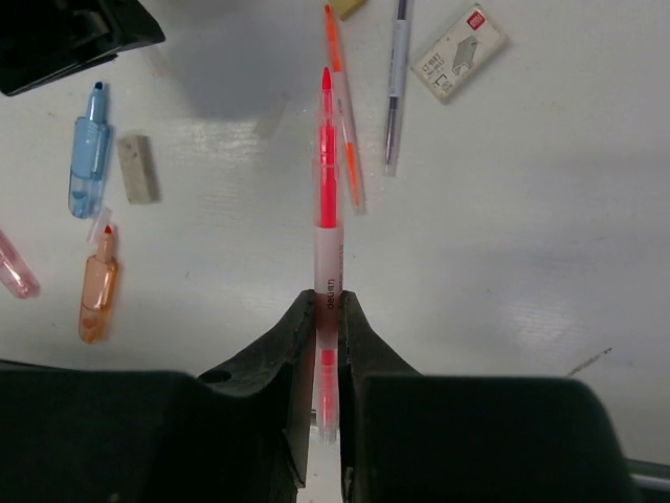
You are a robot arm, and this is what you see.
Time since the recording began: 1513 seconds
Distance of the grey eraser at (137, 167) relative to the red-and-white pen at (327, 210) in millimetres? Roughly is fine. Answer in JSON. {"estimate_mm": 262}
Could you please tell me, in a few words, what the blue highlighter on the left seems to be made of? Translucent plastic, it seems.
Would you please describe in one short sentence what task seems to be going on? A gripper seems to be picking up or moving a pen from a table with stationery on it.
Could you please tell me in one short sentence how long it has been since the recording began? It has been 1513 seconds since the recording began.
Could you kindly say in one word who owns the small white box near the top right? Unknown
